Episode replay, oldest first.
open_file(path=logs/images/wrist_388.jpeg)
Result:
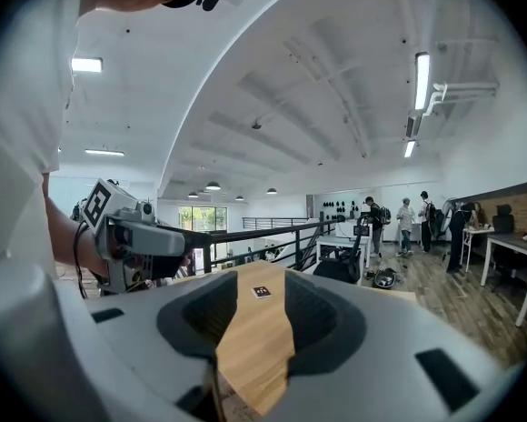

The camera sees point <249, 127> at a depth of 3.4 m.
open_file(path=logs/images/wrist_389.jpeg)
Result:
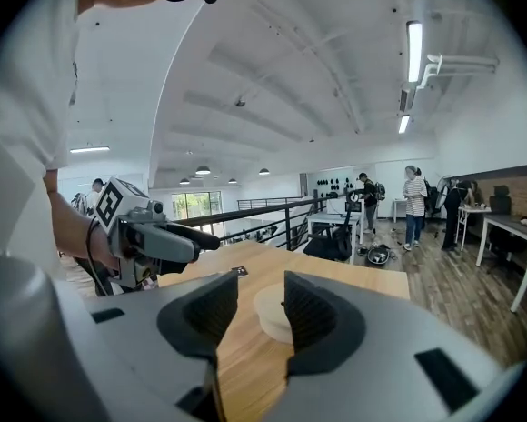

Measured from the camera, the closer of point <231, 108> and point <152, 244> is point <152, 244>.
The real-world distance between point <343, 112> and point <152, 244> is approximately 5.0 m.
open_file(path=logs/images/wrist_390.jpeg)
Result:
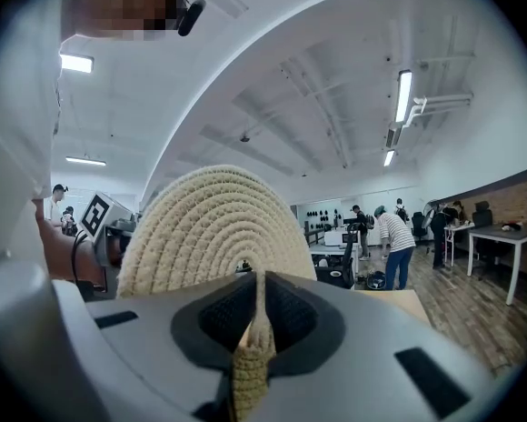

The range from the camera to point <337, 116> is 2.5 m.
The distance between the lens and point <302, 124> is 2.9 m.
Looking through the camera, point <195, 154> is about 4.0 m away.
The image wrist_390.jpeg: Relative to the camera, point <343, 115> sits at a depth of 2.4 m.
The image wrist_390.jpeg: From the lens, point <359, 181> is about 5.0 m away.
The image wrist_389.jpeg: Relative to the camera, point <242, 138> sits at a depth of 5.0 m.
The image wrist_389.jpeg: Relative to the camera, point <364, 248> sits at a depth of 2.2 m.
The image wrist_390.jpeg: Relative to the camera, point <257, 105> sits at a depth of 2.4 m.
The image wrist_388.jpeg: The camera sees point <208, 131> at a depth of 3.4 m.
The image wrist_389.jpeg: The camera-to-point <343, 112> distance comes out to 3.2 m.
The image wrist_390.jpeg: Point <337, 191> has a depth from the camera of 5.7 m.
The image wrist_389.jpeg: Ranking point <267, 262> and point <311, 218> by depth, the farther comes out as point <311, 218>.
